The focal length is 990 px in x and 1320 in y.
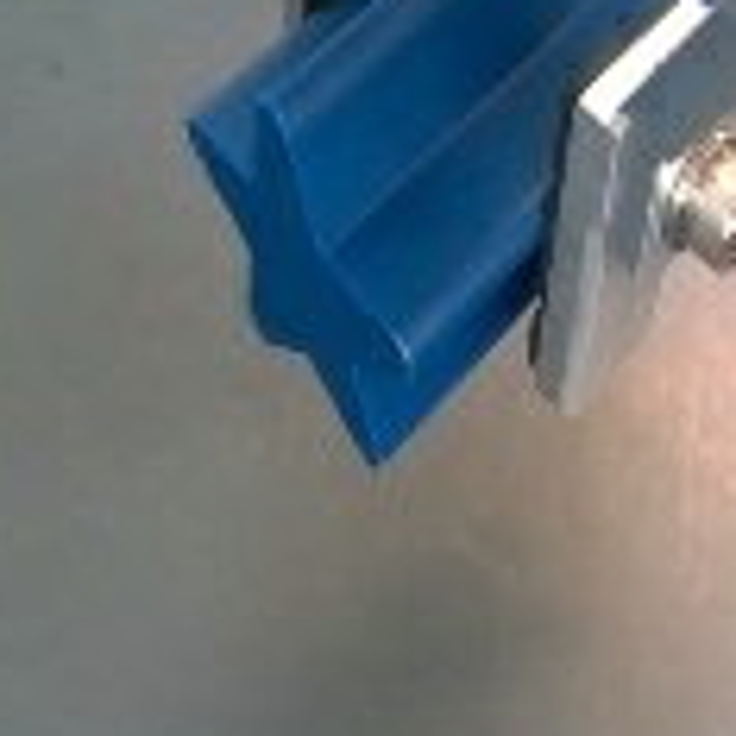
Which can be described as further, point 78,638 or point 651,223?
point 78,638

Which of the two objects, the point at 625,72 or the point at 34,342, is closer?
the point at 625,72

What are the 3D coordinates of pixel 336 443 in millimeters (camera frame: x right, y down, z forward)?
(-7, 14, 234)

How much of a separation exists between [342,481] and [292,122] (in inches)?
4.45

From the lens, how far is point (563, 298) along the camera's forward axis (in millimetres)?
124

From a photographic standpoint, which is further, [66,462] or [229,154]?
[66,462]

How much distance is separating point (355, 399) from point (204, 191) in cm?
14.0

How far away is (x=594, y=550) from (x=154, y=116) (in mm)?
152

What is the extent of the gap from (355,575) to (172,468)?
4.8 centimetres

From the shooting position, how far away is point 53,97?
0.939 ft

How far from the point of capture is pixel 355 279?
129 millimetres

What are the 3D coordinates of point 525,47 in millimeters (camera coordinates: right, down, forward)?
(24, -37, 151)

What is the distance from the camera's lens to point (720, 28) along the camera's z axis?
4.35 inches

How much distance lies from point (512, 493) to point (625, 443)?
0.096ft

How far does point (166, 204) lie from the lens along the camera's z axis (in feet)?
0.878

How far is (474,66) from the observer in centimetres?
14.4

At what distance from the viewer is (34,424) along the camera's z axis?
239 millimetres

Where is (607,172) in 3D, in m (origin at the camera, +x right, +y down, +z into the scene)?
(0.027, -0.016, 0.111)

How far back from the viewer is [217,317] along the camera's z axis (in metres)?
0.251

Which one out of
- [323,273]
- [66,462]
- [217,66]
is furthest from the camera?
[217,66]

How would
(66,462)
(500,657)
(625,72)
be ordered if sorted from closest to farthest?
1. (625,72)
2. (500,657)
3. (66,462)

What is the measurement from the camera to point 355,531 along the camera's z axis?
0.734 ft
